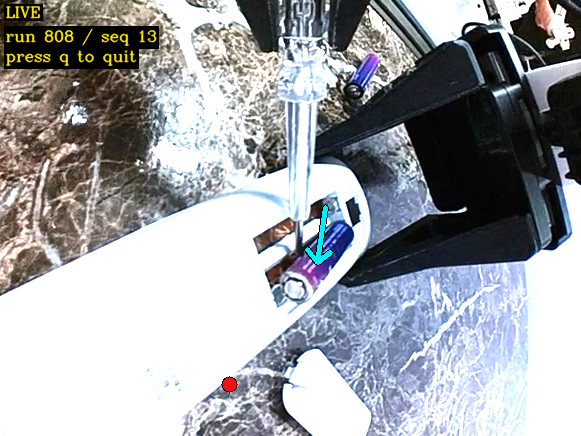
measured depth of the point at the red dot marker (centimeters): 10.9
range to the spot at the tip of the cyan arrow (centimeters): 11.1
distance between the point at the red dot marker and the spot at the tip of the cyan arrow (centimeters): 4.7
